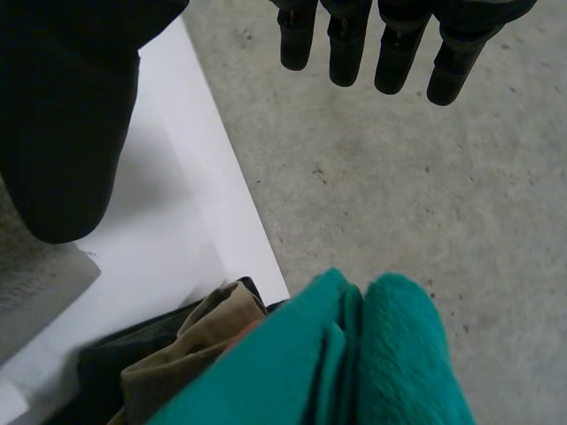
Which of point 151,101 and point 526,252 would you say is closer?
point 151,101

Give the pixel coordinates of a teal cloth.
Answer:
(355,372)

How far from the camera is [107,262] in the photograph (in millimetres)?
212

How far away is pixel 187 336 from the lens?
183 mm

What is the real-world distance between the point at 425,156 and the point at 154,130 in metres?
0.344

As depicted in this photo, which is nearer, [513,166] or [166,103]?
[166,103]

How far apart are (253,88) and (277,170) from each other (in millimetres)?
119

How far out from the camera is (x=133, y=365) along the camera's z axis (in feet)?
0.509

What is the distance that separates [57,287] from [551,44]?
0.542m

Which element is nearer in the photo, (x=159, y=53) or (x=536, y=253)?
(x=159, y=53)

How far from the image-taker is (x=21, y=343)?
0.496 feet

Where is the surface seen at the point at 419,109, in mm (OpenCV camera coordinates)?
(180, -130, 451)

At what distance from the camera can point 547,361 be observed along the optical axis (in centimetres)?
51.5

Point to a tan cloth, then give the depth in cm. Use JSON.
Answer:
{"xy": [190, 342], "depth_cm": 18.1}

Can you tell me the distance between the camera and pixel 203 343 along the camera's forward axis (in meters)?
0.184

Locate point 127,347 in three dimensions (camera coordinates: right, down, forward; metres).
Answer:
(-0.072, 0.065, 0.163)

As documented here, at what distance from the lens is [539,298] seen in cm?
49.1

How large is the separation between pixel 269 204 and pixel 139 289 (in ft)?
1.017

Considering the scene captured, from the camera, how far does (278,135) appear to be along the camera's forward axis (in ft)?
1.618
